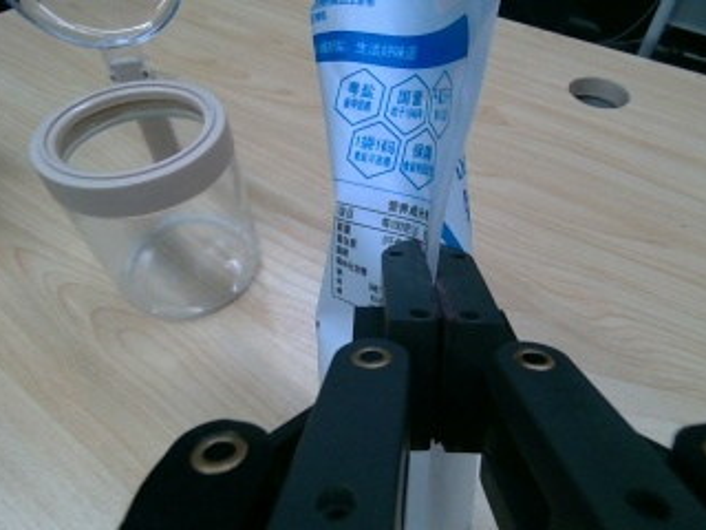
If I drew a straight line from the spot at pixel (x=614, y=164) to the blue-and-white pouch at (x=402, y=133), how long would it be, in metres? 0.27
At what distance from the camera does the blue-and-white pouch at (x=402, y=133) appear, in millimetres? 118
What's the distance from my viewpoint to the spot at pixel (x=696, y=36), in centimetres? 131
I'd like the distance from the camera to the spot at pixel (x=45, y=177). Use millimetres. 189
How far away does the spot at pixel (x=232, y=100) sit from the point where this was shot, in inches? 15
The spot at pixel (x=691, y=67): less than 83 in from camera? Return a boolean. true
